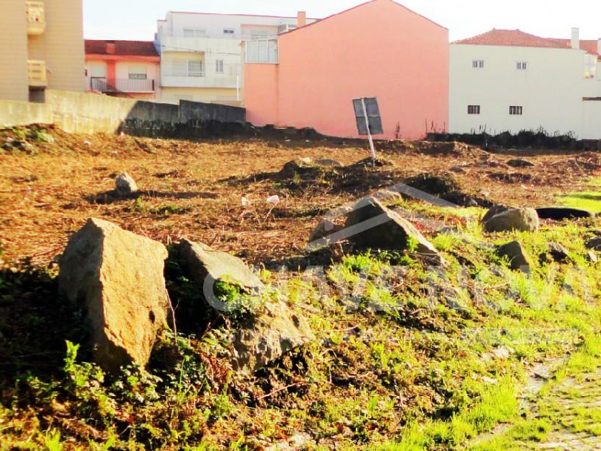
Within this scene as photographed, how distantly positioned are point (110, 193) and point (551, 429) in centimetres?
930

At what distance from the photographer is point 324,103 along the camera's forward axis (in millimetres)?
49607

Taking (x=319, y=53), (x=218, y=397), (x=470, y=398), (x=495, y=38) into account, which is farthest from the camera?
(x=495, y=38)

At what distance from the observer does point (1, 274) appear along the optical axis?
6.85m

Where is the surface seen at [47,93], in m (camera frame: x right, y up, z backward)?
(-8.17, 4.28, -30.39)

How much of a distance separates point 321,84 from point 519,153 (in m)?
12.4

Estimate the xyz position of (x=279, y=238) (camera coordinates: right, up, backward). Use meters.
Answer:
(-0.24, -0.17, -11.40)

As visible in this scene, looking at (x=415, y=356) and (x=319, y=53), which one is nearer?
(x=415, y=356)

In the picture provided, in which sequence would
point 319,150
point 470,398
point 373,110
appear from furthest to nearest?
point 319,150 > point 373,110 > point 470,398

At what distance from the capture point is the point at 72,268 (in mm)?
6530

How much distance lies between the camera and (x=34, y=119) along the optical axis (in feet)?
90.3

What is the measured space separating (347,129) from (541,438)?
141ft

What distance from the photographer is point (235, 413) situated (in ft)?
20.7

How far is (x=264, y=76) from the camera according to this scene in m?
51.1

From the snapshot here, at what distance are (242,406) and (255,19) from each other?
73.3 metres

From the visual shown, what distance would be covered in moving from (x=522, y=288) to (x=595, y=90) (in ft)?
199

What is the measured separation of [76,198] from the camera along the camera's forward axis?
45.0 feet

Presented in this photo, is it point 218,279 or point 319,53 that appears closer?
point 218,279

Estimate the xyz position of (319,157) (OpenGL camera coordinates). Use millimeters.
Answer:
(643, 2151, -28492)

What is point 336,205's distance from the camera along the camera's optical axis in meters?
15.2

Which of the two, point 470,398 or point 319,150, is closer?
point 470,398

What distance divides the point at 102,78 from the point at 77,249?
65.5m

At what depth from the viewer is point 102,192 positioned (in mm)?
14816
